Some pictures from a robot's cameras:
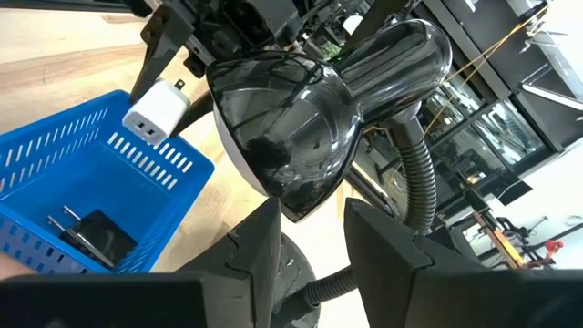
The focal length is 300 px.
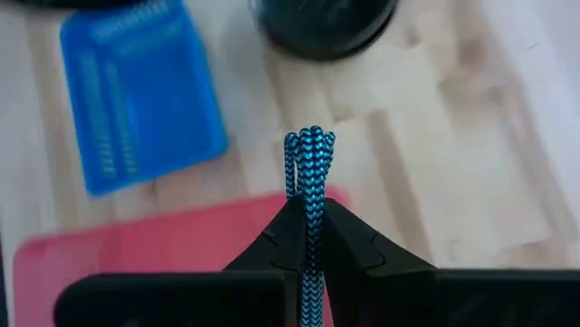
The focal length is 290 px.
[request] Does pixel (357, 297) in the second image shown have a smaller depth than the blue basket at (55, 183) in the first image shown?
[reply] Yes
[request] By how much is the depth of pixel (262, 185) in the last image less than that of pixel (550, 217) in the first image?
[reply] 352.5 centimetres
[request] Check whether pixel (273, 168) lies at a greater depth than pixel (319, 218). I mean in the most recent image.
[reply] Yes
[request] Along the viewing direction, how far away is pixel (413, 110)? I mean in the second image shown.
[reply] About 23.9 centimetres
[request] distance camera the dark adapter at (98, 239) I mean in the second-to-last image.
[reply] About 21.9 centimetres
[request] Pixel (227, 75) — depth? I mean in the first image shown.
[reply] About 18.2 centimetres
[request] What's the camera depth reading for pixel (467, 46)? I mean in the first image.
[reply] About 378.1 centimetres
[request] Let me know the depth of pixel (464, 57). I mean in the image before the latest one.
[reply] About 386.1 centimetres
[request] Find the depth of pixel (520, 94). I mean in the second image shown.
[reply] About 22.5 centimetres
